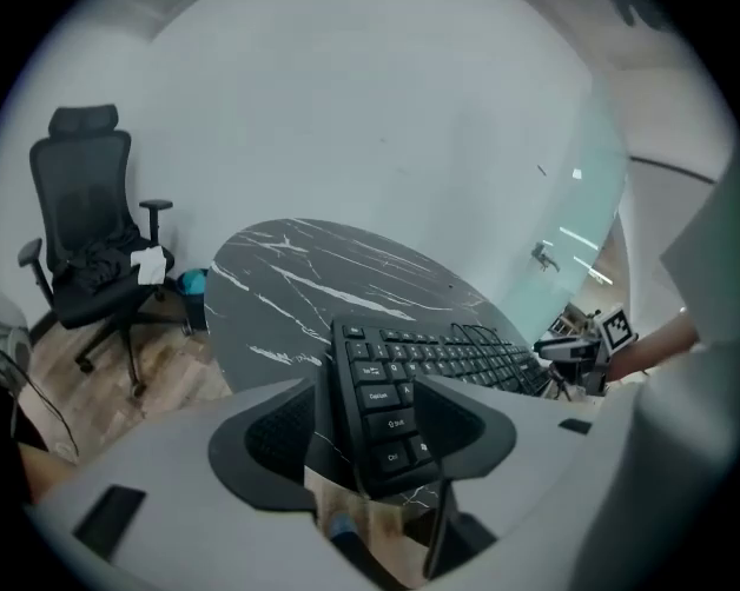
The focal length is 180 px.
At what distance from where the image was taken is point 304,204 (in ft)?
2.175

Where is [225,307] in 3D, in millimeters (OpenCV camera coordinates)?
(-147, 13, 152)

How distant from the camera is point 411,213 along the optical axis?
0.718 meters

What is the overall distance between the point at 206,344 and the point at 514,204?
1.729 meters

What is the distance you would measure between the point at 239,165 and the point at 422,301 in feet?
2.870

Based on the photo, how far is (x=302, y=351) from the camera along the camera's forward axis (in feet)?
0.509

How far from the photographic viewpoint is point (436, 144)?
22.34 inches

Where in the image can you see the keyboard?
(457,356)

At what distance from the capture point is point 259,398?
5.6 cm

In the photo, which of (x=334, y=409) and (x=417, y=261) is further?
(x=417, y=261)

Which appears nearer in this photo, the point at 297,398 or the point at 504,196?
the point at 297,398

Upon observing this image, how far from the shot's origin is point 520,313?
1003 mm

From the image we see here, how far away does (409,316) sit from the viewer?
0.949ft

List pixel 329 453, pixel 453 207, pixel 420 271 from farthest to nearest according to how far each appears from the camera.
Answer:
pixel 453 207
pixel 420 271
pixel 329 453

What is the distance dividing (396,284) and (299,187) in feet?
1.934

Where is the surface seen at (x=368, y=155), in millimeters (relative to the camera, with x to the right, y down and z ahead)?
(-5, -543, 586)

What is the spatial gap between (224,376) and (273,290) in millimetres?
125

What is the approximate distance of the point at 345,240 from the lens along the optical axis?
0.499m
